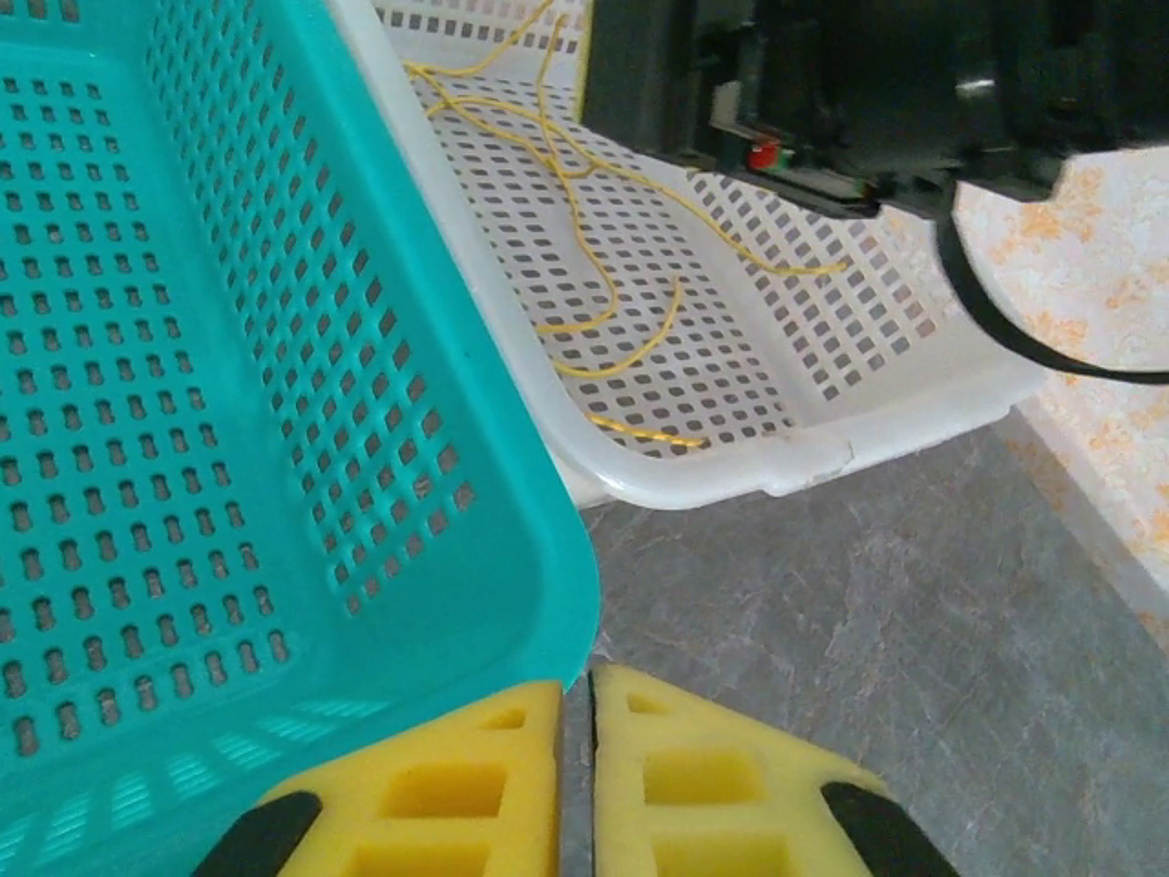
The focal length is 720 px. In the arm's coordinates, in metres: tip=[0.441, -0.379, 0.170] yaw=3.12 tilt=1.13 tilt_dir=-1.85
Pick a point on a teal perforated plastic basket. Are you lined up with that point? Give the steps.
Teal perforated plastic basket: at (220, 366)
Going straight down, the gripper lands at: (347, 833)
Offset right in the image: about -0.072 m
Offset up in the image: about 0.141 m
Image right, in the arm's axes = (cos(yaw), sin(yaw)) = (cos(3.12), sin(3.12)) = (-1.000, 0.022)
Image up, in the arm's axes = (-sin(yaw), cos(yaw)) = (-0.022, -1.000)
Move = offset right * image right + offset up * image up = -0.072 * (-1.000, 0.022) + 0.141 * (-0.022, -1.000) = (0.069, -0.143) m
New position = tip + move = (0.441, -0.379) + (0.069, -0.143) = (0.510, -0.522) m
Length of the move = sqrt(0.069^2 + (-0.143)^2) = 0.159 m
Lined up (within 0.02 m)? 0.159 >= 0.02, so no
